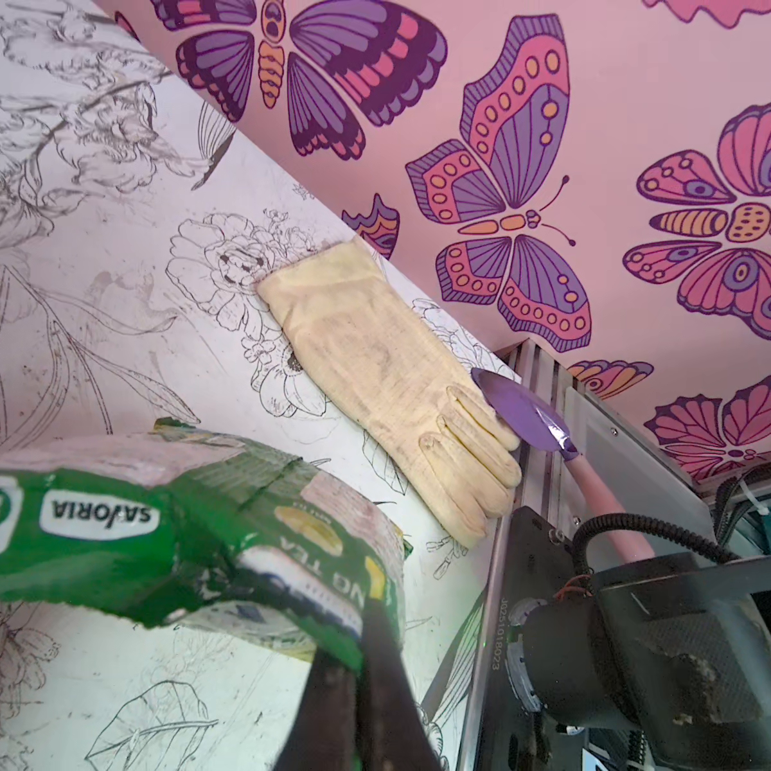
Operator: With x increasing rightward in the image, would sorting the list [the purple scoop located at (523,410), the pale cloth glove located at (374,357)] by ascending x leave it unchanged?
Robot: no
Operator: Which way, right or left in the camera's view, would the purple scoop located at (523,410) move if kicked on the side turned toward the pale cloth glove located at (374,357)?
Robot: right
